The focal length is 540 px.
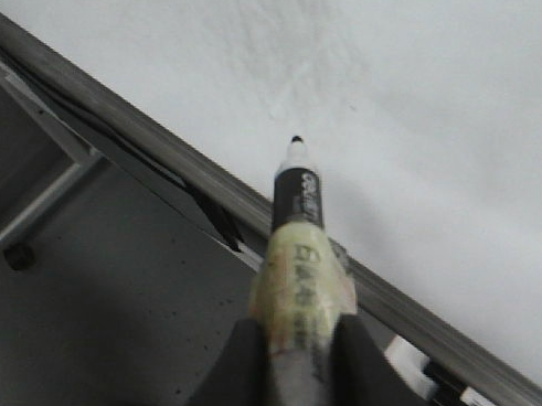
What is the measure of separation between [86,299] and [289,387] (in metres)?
1.237

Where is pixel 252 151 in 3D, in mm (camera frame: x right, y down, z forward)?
(-10, -27, 287)

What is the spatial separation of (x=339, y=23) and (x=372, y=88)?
1.24 inches

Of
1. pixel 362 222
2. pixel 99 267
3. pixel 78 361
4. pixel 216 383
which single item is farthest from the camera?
pixel 99 267

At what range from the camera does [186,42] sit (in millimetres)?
293

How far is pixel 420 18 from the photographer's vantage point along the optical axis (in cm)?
21.1

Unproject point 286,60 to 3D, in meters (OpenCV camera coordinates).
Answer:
(0.007, -0.068, 0.257)

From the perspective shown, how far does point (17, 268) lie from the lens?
4.314 ft

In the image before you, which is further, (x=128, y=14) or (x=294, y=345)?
(x=128, y=14)

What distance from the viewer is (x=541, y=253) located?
20.7cm

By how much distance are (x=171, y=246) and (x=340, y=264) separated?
3.775 feet

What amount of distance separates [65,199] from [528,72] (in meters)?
1.329

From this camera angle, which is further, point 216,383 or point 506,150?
point 506,150

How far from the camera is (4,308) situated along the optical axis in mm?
1283

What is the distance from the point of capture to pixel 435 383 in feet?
1.267

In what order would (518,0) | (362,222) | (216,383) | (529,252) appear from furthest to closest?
(362,222)
(529,252)
(518,0)
(216,383)

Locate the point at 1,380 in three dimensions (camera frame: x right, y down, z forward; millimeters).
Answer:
(-582, 384, 1204)

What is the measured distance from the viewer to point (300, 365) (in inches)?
3.86

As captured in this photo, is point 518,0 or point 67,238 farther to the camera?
point 67,238

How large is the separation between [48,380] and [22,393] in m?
0.060

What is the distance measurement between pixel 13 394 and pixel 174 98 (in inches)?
43.42

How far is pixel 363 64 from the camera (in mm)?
232

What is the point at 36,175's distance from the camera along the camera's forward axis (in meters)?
1.395
